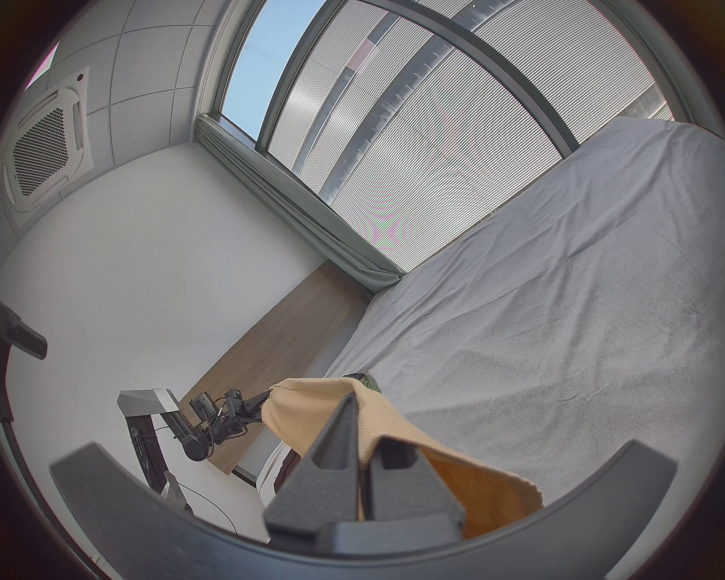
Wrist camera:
The surface at (x=428, y=376) — depth? Give it in m. Round it. Use a full sentence.
From the viewpoint of this photo, the surface at (x=428, y=376) is 0.45 m away.

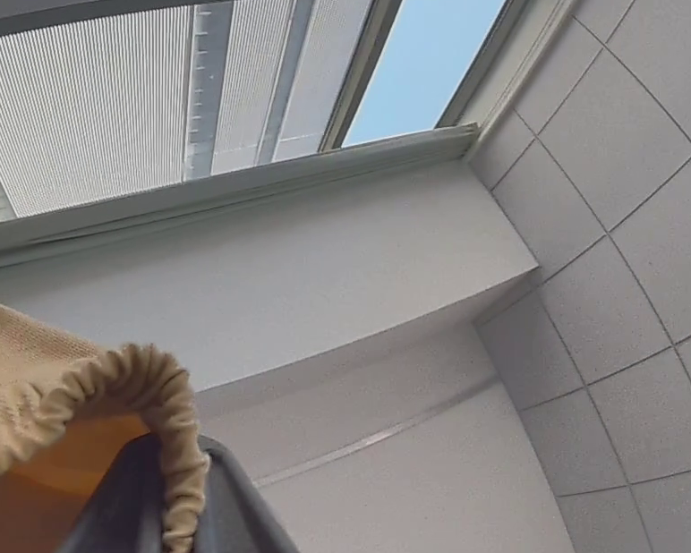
The surface at (x=503, y=461) — depth? Give it in m. Round it. Use a full sentence.
From the viewpoint of this photo, the surface at (x=503, y=461) is 3.20 m away.

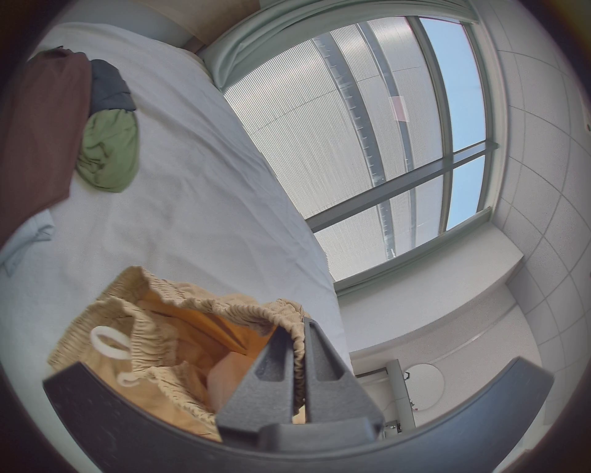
The surface at (x=233, y=237) — depth? Give it in m. Round it. Use a full sentence.
From the viewpoint of this photo, the surface at (x=233, y=237) is 0.37 m away.

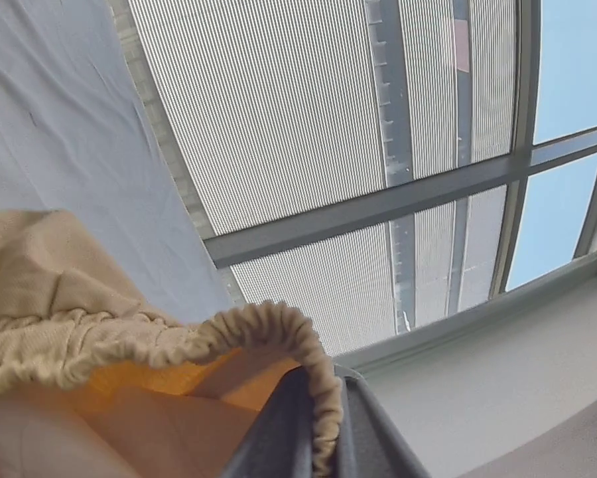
The surface at (x=560, y=146) — depth? Give it in m. Round it. Use a full sentence.
From the viewpoint of this photo, the surface at (x=560, y=146) is 1.61 m away.

